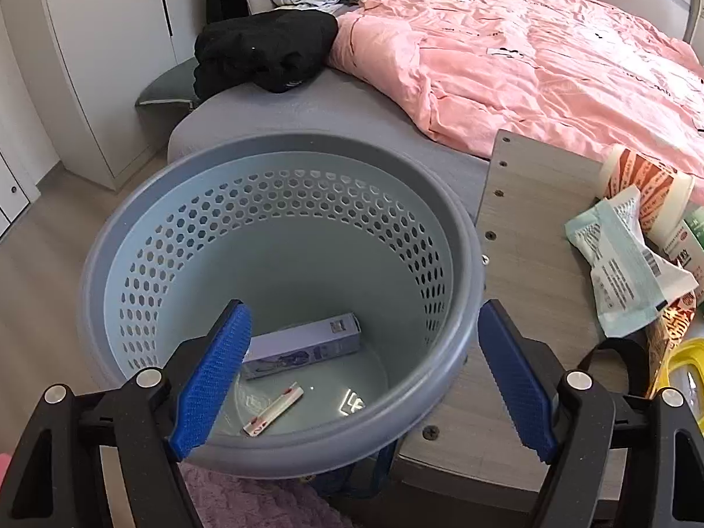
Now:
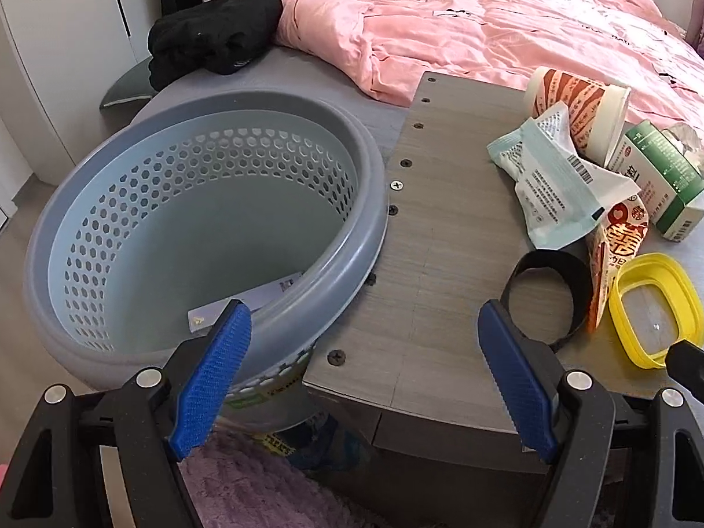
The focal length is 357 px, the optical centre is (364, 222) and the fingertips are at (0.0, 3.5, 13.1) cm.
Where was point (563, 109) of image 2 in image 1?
[636, 195]
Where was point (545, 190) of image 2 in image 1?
[619, 279]
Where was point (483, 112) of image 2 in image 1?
[556, 181]
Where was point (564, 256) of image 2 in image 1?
[628, 343]
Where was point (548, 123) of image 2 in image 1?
[624, 210]
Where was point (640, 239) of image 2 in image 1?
[687, 324]
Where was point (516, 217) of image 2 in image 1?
[587, 299]
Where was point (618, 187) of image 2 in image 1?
[679, 280]
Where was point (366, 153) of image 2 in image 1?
[465, 231]
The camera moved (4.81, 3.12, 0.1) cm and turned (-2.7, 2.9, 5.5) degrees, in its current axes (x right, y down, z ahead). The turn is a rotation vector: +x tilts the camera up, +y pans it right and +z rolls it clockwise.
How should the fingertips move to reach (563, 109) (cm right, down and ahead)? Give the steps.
Match in image 1: (636, 195)
Lens distortion: too large to triangulate
Estimated depth ~ 21.8 cm
Right of the camera ~ 14.3 cm
Down from the camera ~ -8.1 cm
Offset = (right, down, depth) - fingertips = (14.3, -8.1, 21.8) - (0.0, 3.5, 13.1) = (14.3, -11.6, 8.7) cm
Is that point where the fingertips would close? no
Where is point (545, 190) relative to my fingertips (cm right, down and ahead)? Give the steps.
Match in image 1: (619, 279)
Lens distortion: too large to triangulate
Estimated depth ~ 19.1 cm
Right of the camera ~ 10.7 cm
Down from the camera ~ -1.9 cm
Offset = (right, down, depth) - fingertips = (10.7, -1.9, 19.1) - (0.0, 3.5, 13.1) = (10.7, -5.4, 6.0) cm
Is that point where the fingertips would close? no
